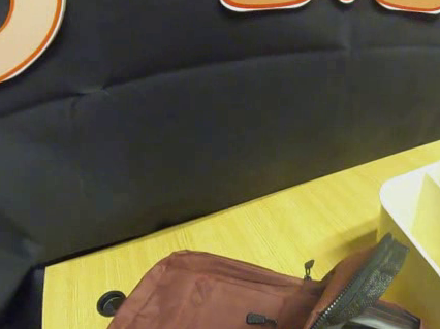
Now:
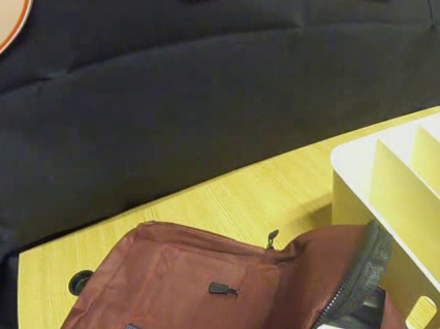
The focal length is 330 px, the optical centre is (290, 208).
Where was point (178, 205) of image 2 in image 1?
[212, 229]
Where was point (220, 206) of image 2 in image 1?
[256, 232]
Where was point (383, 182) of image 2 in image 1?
[427, 214]
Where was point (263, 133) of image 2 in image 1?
[304, 157]
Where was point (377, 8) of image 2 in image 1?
[423, 31]
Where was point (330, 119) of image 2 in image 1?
[370, 143]
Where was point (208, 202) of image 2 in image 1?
[243, 227]
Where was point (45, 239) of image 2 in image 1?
[73, 255]
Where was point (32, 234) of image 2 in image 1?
[60, 249]
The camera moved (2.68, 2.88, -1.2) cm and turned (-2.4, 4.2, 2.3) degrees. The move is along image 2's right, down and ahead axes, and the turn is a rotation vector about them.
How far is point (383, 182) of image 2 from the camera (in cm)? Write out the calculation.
Match in image 1: (427, 214)
Lens distortion: too large to triangulate
Depth ≈ 45.7 cm
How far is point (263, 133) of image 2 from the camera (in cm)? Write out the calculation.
Match in image 1: (304, 157)
Lens distortion: too large to triangulate
Depth ≈ 60.2 cm
